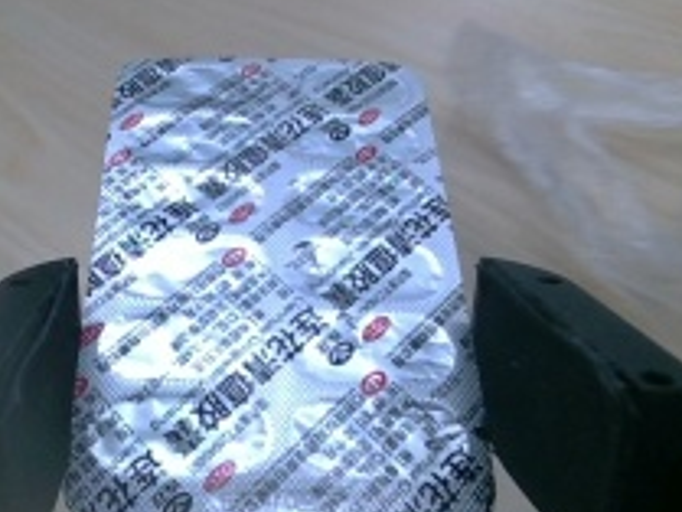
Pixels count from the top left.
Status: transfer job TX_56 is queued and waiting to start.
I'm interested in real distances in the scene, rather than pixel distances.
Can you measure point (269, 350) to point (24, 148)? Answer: 20.7 cm
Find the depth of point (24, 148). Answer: 25.8 cm
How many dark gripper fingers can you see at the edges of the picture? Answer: two
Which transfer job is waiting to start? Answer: TX_56
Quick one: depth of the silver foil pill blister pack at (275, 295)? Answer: 9.7 cm
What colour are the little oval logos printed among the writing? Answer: The little oval logos are red.
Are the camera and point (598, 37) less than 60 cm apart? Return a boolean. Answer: True
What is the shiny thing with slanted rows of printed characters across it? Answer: a foil blister pack
